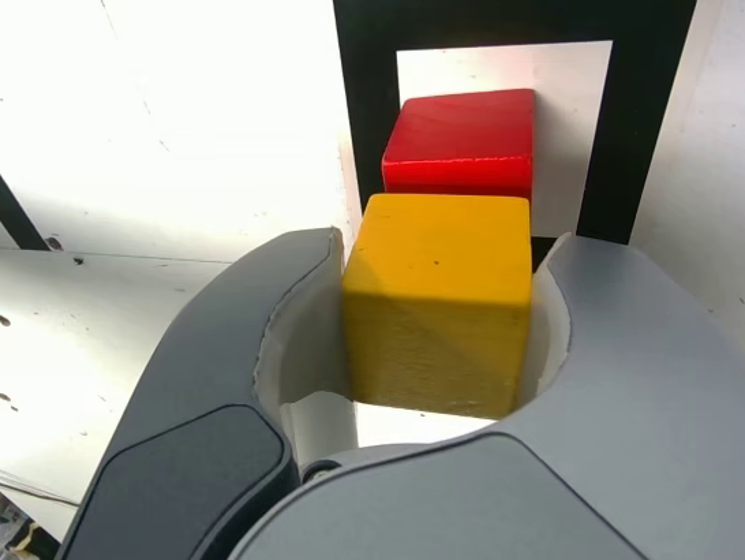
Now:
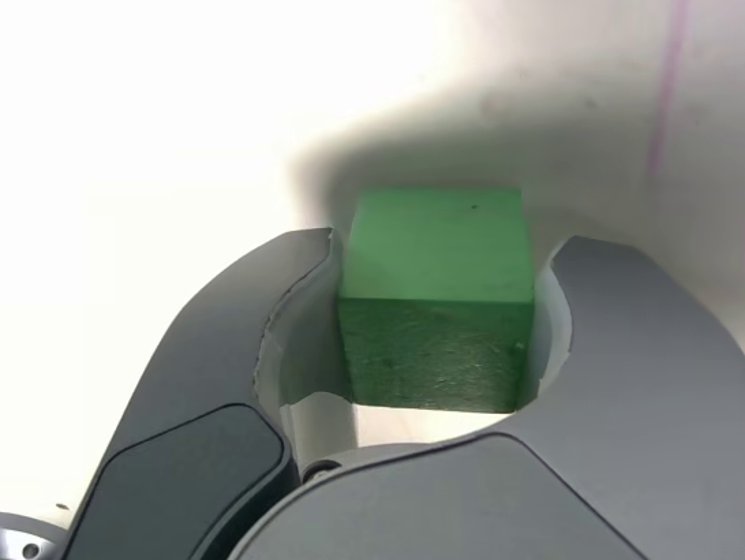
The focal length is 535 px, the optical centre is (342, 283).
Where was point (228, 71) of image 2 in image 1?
out of view
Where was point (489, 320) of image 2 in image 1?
moved
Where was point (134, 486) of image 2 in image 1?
on the gripper
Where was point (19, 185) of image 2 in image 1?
out of view
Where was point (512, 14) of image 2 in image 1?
out of view
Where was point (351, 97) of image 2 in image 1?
out of view
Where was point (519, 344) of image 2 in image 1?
moved
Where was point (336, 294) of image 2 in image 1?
moved
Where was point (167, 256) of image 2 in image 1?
out of view
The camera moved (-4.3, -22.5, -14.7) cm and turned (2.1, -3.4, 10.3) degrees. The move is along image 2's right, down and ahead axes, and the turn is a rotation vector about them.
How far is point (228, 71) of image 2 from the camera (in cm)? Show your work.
Match in image 1: out of view, so can't triangulate
Estimated depth ≈ 12.9 cm
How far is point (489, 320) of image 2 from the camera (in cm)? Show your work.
Match in image 1: it moved, so can't triangulate
Estimated depth ≈ 10.3 cm
